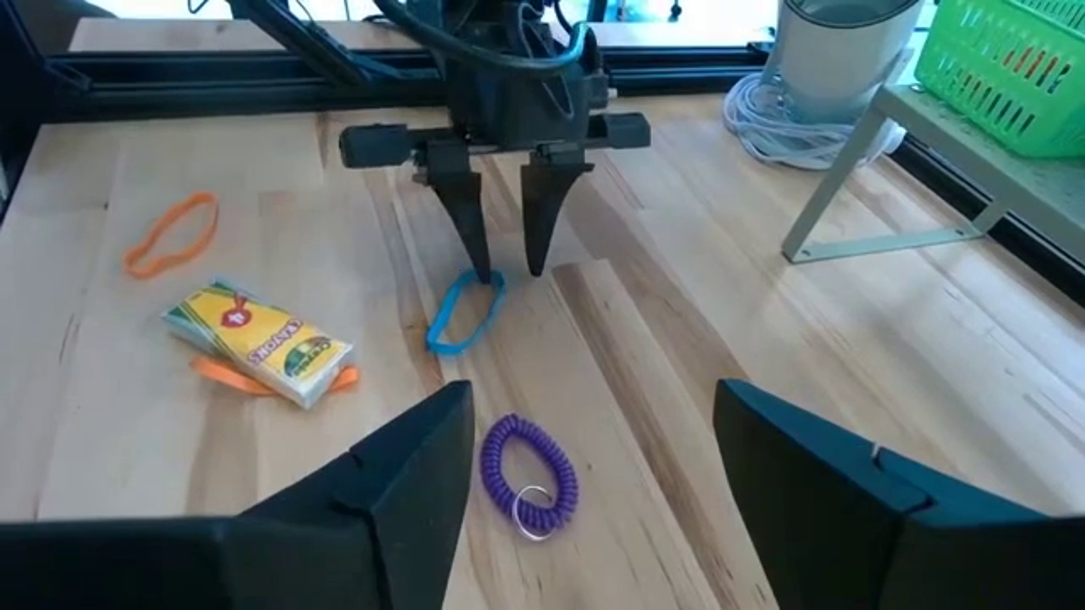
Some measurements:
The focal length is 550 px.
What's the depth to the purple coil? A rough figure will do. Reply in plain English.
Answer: I'd say 25 centimetres.
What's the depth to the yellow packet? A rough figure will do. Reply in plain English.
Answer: I'd say 28 centimetres.
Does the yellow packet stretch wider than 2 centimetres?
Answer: Yes.
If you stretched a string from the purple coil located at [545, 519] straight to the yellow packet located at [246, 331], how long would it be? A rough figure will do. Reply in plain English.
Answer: Best guess: 18 centimetres.
